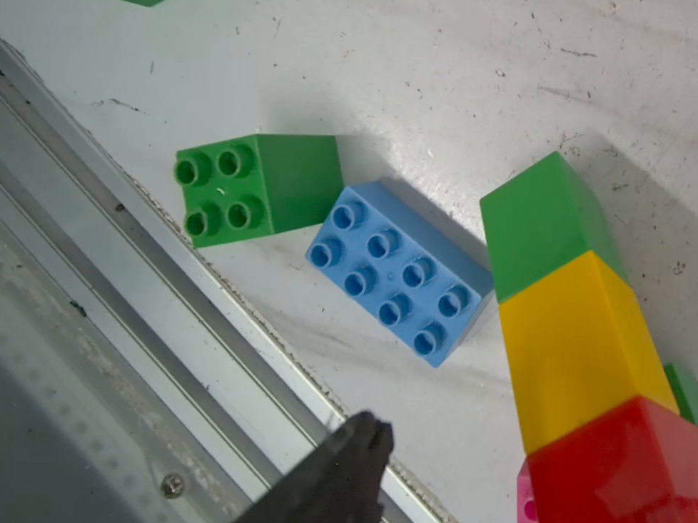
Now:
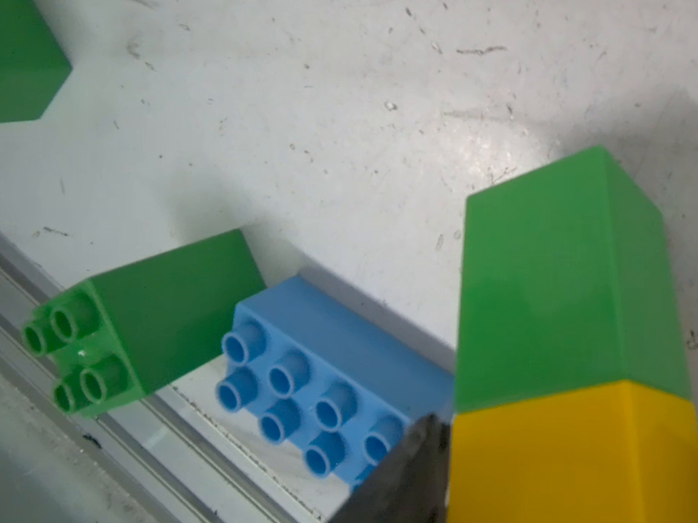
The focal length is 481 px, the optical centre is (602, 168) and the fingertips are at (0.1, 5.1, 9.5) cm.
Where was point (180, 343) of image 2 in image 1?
[282, 208]
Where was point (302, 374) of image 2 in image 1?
[394, 246]
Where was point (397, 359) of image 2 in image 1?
[457, 254]
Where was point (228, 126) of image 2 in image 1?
[353, 56]
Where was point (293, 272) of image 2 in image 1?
[374, 179]
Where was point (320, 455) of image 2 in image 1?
[393, 309]
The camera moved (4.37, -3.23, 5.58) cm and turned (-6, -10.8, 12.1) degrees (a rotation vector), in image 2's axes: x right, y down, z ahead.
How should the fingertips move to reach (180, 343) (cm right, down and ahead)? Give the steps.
Match in image 1: (282, 208)
Lens distortion: small
With the camera's turn undone = (282, 208) rotated by (6, 10.8, -12.1) degrees = (410, 207)
Parallax in x = 410 - 180 = 230 px
Pixels from centre = 410 - 602 = -192 px
Depth = (focal length · move right - pixels from centre · move ahead) / parallax = (481 · 4.37 - (-192) · 5.58) / 230 = (2101.97 - (-1071.36)) / 230 = 3173.33 / 230 = 13.8 cm
Right of the camera ≈ -12.1 cm
Down from the camera ≈ 4.7 cm
Offset = (right, down, depth) - fingertips = (-12.1, 4.7, 13.8) - (0.1, 5.1, 9.5) = (-12.2, -0.4, 4.3) cm
Would closing now pinch that exact spot? no
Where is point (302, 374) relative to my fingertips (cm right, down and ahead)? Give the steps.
Match in image 1: (394, 246)
Lens distortion: small
With the camera's turn undone = (394, 246) rotated by (6, 10.8, -12.1) degrees = (510, 222)
Parallax in x = 510 - 302 = 208 px
Pixels from centre = 510 - 602 = -92 px
Depth = (focal length · move right - pixels from centre · move ahead) / parallax = (481 · 4.37 - (-92) · 5.58) / 208 = (2101.97 - (-513.36)) / 208 = 2615.33 / 208 = 12.6 cm
Right of the camera ≈ -7.9 cm
Down from the camera ≈ 5.0 cm
Offset = (right, down, depth) - fingertips = (-7.9, 5.0, 12.6) - (0.1, 5.1, 9.5) = (-8.0, -0.1, 3.1) cm
Would closing now pinch that exact spot? no
